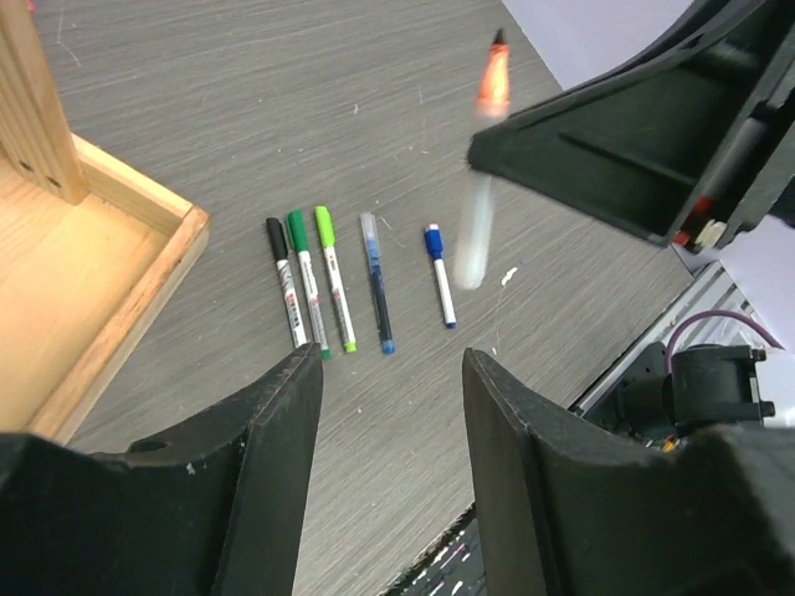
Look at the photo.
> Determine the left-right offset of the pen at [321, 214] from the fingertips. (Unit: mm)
About 71 mm left.
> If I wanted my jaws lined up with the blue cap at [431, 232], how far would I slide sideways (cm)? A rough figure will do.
Should be 4 cm right.
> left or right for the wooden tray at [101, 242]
For the wooden tray at [101, 242], it's left.
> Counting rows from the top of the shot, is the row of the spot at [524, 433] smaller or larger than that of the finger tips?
The row number is larger for the spot at [524, 433].
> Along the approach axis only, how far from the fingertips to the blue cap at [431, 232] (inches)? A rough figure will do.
About 11 in along the axis.
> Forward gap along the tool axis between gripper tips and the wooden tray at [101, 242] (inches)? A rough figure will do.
Still 8 in.
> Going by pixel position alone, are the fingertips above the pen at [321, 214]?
No.
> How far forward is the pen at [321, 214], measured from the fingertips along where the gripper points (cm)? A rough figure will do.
About 27 cm, forward only.
